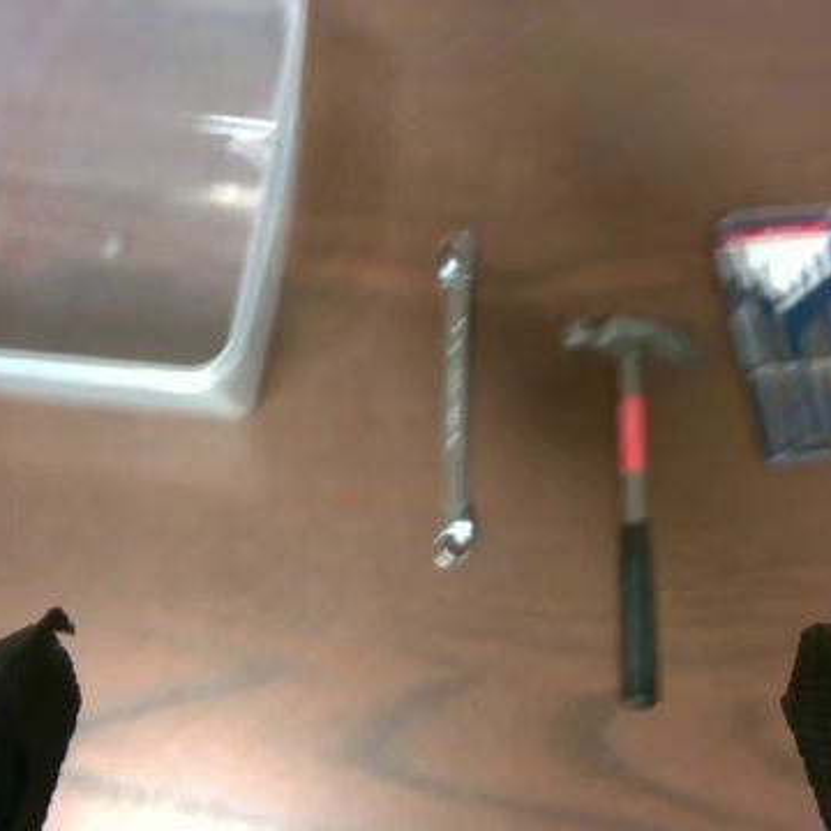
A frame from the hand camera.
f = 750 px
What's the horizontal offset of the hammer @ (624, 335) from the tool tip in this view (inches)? 3.8 inches to the right
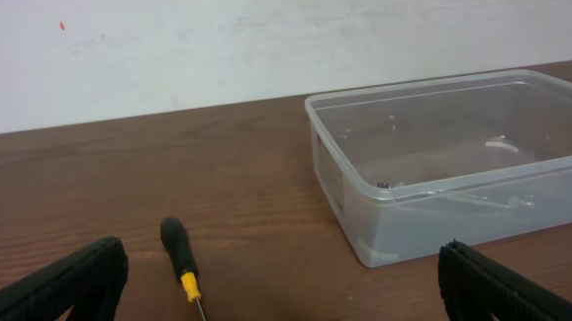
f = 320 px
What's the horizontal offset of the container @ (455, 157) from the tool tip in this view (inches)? 8.9 inches to the right
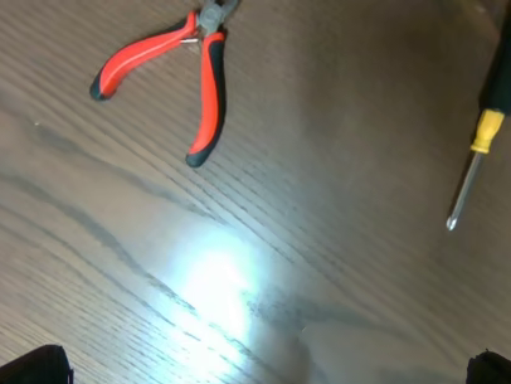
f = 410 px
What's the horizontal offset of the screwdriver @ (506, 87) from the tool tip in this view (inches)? 5.3 inches to the right
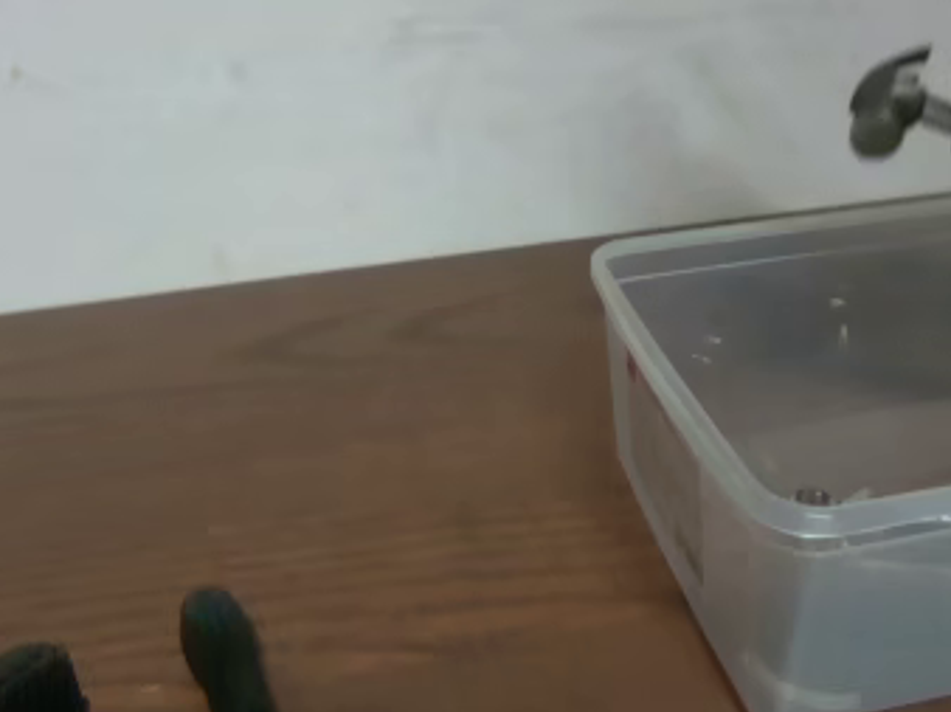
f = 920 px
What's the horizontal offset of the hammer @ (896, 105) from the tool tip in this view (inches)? 4.9 inches to the right
